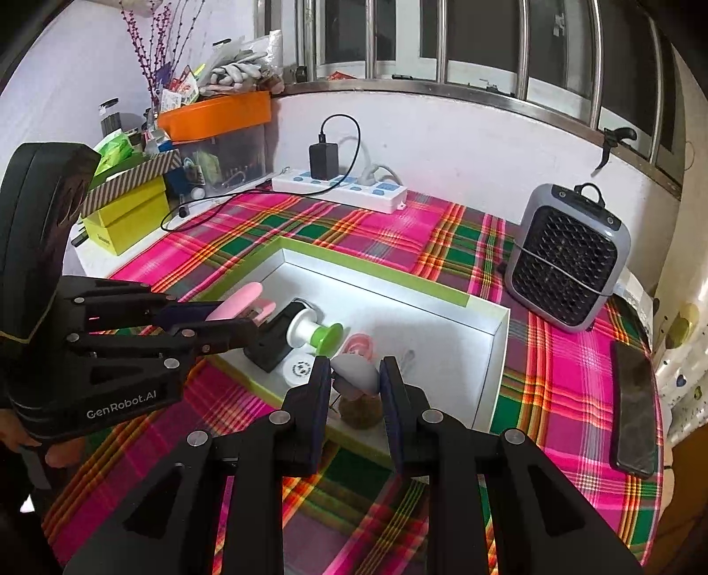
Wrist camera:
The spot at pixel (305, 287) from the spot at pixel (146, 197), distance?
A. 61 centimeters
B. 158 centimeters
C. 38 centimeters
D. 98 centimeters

C.

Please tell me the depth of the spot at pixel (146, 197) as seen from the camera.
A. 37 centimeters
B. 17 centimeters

A.

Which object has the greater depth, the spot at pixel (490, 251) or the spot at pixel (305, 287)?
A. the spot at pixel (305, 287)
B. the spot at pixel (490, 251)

B.

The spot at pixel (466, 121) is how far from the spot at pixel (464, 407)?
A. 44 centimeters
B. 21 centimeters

A.

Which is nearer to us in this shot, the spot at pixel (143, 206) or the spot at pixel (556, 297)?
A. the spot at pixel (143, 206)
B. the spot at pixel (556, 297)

B.

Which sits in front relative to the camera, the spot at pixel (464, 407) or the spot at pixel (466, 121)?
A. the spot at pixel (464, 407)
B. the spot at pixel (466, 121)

A.

